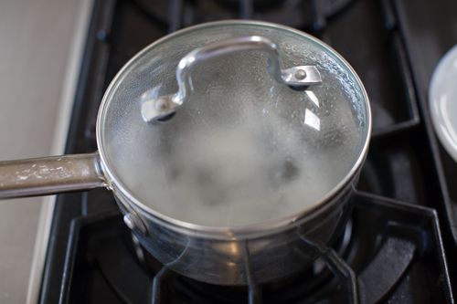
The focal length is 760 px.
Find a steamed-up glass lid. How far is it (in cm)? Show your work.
Location: (233, 124)
Edges: (98, 137), (368, 113)
Apparent size = sqrt((368 - 98)^2 + (137 - 113)^2) = 271 px
Real size: about 18.5 cm
Distance from the camera = focal length * real size / apparent size = 760 * 18.5 / 271 = 51.9 cm
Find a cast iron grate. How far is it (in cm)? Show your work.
Location: (348, 280)
Edges: (66, 272), (444, 258)
Apparent size = sqrt((444 - 66)^2 + (272 - 258)^2) = 378 px
Real size: about 26.9 cm
Distance from the camera = focal length * real size / apparent size = 760 * 26.9 / 378 = 54.1 cm
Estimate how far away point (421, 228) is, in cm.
54.5
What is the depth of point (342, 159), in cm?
49.8
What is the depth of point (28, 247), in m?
0.559
